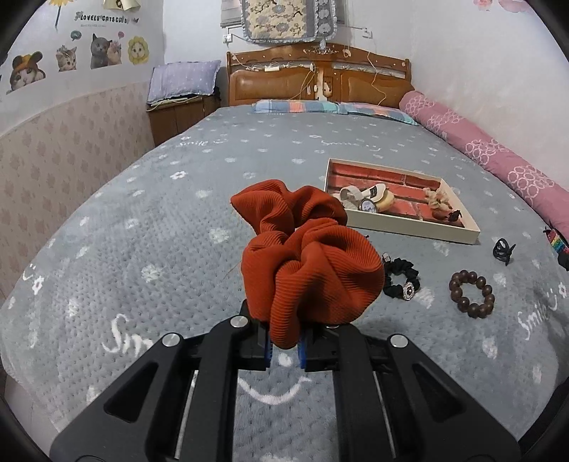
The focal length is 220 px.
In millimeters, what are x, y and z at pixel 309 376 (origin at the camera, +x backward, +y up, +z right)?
(-170, -141, 24)

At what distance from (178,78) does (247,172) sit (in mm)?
1692

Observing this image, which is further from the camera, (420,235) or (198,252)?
(420,235)

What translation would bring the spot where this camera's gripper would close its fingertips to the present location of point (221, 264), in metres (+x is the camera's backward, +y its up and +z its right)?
(-0.162, -0.018, -0.086)

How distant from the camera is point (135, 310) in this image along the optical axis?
0.212 meters

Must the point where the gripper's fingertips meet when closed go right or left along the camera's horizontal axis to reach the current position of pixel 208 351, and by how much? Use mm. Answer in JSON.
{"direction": "left", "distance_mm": 25}

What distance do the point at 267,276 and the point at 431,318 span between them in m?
0.252

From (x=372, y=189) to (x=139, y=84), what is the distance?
2.080 meters

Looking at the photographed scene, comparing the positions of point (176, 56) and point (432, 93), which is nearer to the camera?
point (432, 93)

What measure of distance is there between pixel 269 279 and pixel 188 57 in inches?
97.11

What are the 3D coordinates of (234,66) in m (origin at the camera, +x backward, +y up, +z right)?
(-1.625, 1.501, -0.462)

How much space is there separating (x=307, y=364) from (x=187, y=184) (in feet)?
1.691

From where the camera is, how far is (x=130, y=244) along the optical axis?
312 mm

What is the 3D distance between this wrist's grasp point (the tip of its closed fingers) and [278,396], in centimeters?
12.1

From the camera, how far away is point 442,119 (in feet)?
3.587

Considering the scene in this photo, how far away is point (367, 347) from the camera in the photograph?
0.227 feet

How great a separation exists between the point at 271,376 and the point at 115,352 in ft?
0.580

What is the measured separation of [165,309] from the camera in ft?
0.729

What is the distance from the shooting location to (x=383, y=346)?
0.067 meters

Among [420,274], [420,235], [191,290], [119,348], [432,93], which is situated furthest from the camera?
[432,93]

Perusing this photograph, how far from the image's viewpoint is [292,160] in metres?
0.613

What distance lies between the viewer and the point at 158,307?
22.3 cm

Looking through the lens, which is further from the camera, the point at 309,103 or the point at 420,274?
the point at 309,103

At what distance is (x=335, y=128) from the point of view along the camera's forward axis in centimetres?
99.3

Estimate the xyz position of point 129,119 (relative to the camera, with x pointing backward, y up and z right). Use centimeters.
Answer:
(-131.7, 88.2, -127.3)

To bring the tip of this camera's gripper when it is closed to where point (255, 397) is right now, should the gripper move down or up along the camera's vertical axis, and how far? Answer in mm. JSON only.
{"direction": "down", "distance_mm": 119}

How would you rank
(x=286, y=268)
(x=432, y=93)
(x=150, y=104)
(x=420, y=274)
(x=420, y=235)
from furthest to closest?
(x=150, y=104) > (x=432, y=93) > (x=420, y=235) > (x=420, y=274) > (x=286, y=268)
